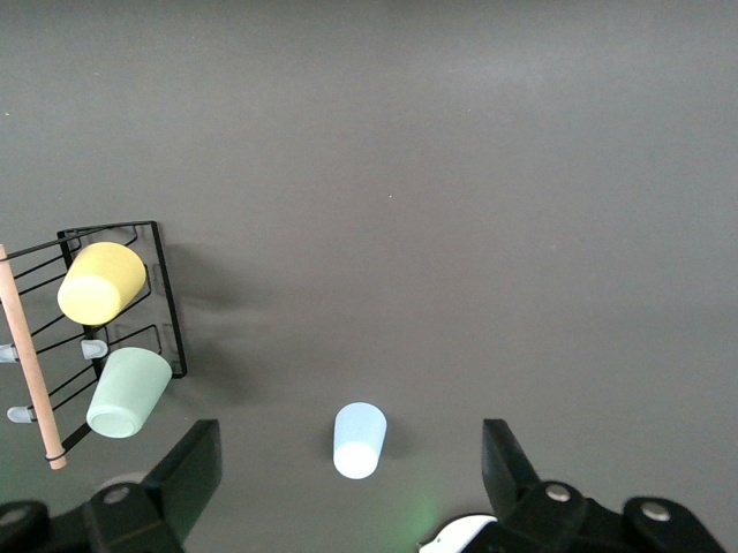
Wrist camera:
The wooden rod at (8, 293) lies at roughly 41.4 centimetres from the camera.
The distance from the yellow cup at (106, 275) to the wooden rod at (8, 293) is 8.2 centimetres.
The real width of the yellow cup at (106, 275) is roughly 10.0 centimetres.
